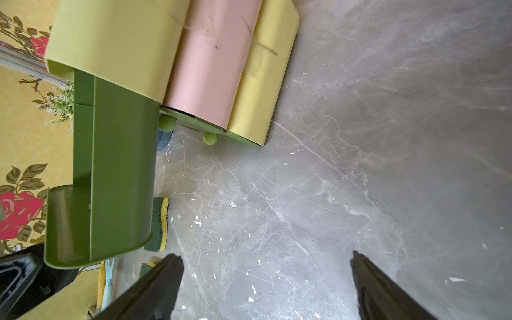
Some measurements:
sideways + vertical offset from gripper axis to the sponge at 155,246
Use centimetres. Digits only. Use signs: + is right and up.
[-23.9, -24.9]
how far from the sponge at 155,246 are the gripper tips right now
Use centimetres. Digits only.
40.6
